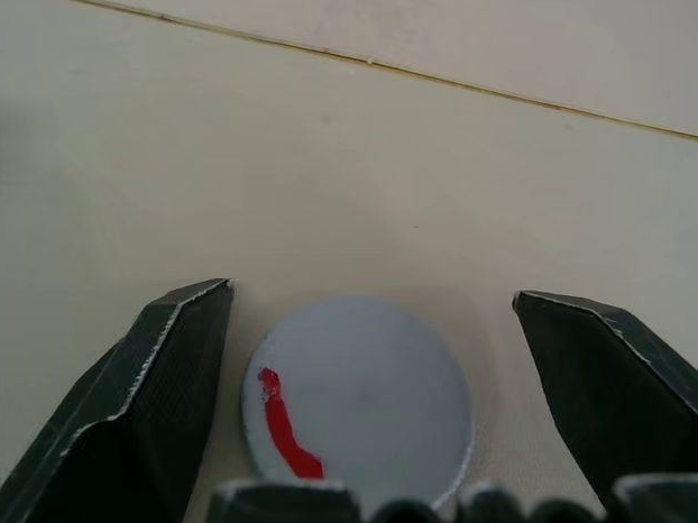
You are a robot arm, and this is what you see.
Prompt: Please verify whether the lens is less than 46 millimeters from point <328, 375>. Yes or no?
Response: no

Prompt: I want to know how far point <438, 301> is from the camera. Use a full sentence.
Response: The camera sees point <438, 301> at a depth of 111 millimeters.

Prompt: What's the distance from my viewpoint to point <636, 461>? Use a full sentence.
Response: From the lens, point <636, 461> is about 65 millimeters away.

Prompt: Looking from the camera, how much further away is point <392, 57> than point <375, 413>? Use a full sentence.
Response: The front-to-back separation from point <375, 413> back to point <392, 57> is 80 millimeters.

Prompt: Could you figure out which of point <332, 317> and point <273, 60> is farther away? Use a full sentence.
Response: Of point <332, 317> and point <273, 60>, the one farther from the camera is point <273, 60>.

